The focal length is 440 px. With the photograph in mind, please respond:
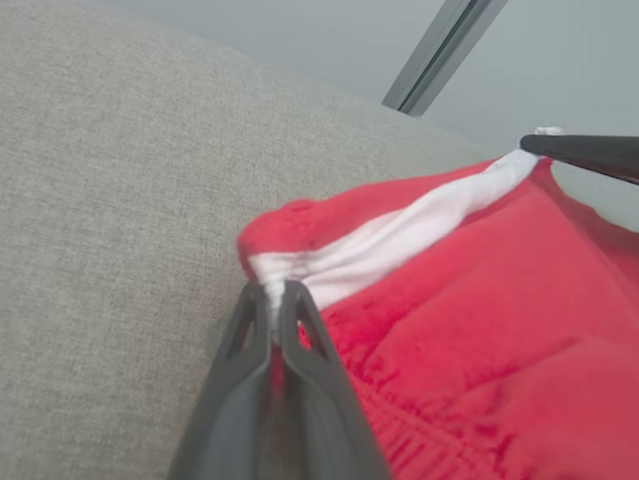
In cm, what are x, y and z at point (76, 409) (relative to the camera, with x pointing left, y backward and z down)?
(5.9, -10.2, 4.1)

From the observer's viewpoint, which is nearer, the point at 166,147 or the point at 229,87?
the point at 166,147

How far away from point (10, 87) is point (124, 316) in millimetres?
111

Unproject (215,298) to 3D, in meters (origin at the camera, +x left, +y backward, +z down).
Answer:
(0.033, -0.140, 0.019)

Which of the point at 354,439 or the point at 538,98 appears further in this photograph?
the point at 538,98

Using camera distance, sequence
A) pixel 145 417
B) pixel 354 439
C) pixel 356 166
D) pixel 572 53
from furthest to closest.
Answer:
pixel 572 53 → pixel 356 166 → pixel 145 417 → pixel 354 439

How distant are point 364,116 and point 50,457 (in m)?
0.254

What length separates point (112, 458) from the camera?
3.94 inches

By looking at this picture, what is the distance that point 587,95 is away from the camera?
65.2 centimetres

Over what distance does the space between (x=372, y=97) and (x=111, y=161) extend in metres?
0.521

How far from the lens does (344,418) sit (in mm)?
67

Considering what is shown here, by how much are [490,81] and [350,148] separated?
467 mm

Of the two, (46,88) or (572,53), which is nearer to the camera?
(46,88)

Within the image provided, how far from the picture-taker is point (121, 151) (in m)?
0.164

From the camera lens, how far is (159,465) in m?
0.104

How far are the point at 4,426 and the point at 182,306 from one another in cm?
5.4

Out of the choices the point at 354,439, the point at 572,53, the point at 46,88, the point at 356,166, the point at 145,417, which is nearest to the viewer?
the point at 354,439

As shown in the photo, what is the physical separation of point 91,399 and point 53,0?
222mm

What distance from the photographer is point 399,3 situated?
0.533 m

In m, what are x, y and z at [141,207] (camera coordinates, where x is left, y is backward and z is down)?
(0.062, -0.150, -0.011)

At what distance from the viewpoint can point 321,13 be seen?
53.5 centimetres

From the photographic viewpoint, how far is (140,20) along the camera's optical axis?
250 mm

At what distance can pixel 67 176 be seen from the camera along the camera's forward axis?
14.4cm
